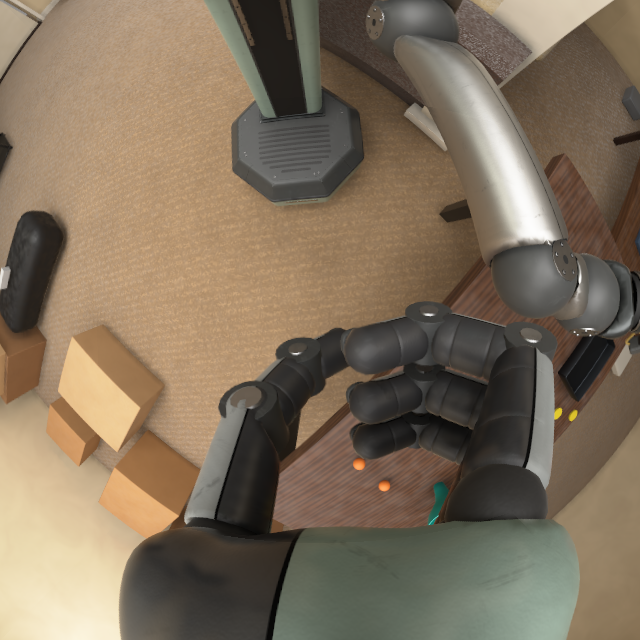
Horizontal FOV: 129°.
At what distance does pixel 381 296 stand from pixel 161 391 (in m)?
1.32

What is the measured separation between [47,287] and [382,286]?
217.8cm

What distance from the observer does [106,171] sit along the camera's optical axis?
115.1 cm

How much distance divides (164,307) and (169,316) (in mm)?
55

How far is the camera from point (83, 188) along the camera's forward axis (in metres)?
1.17

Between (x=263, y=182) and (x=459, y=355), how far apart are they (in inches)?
42.31

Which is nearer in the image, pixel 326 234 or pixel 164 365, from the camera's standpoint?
pixel 326 234

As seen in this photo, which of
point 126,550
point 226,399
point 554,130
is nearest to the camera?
point 226,399

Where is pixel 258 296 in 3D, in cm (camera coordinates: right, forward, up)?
(-28.9, 131.1, 11.0)

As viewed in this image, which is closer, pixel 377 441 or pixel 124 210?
pixel 377 441

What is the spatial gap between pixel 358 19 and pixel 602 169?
1.94 metres

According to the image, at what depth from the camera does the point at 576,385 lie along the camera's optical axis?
537mm

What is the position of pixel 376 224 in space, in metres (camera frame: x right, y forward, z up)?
(0.257, 1.225, 0.434)

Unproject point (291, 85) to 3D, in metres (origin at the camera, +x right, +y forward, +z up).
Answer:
(-0.088, 0.661, 0.720)

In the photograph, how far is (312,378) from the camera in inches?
4.33

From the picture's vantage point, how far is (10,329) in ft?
3.60

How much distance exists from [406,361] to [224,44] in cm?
186.7

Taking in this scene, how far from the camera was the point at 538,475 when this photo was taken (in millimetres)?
33

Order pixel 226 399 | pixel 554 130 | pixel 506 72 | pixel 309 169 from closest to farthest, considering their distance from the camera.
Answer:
1. pixel 226 399
2. pixel 506 72
3. pixel 309 169
4. pixel 554 130

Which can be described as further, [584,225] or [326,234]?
[326,234]

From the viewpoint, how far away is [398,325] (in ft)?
0.27

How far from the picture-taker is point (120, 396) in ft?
3.79

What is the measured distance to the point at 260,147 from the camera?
0.92 metres
